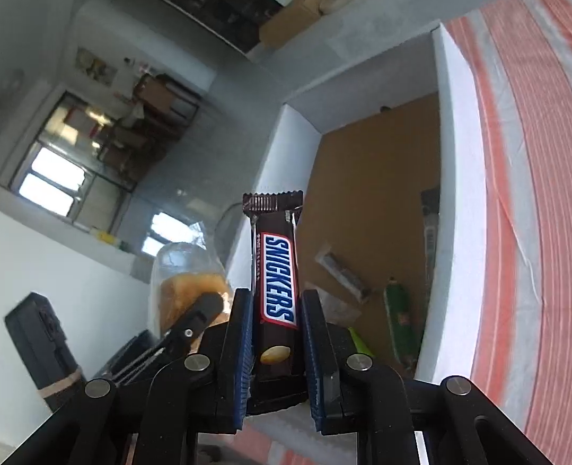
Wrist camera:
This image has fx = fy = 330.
what is distance of the surface at column 137, row 136 to the camera
A: 4.00 m
B: 19.57 m
C: 11.53 m
D: 6.79 m
Answer:
A
does the camera sit more than 0.14 m from the surface at column 469, row 300
A: Yes
B: No
Answer:
A
What's the camera's distance to the surface at column 76, row 79?
A: 6.64 m
B: 2.31 m
C: 3.91 m
D: 1.36 m
Answer:
C
Estimate how far from the lens the surface at column 119, row 3 is.
A: 5.87 m
B: 1.68 m
C: 0.90 m
D: 3.14 m
Answer:
D
The surface at column 440, row 396 is less than 0.1 m from camera, true?
A: No
B: Yes
Answer:
B
What's the depth of the surface at column 174, row 56 in this frame?
A: 3.76 m
B: 2.16 m
Answer:
A
Distance of the surface at column 137, row 136 relative to the surface at column 119, row 3?
A: 2.95 m
B: 1.94 m
Answer:
B
distance camera the surface at column 189, row 185
A: 0.97 m
B: 5.24 m
C: 2.98 m
D: 1.70 m
Answer:
C
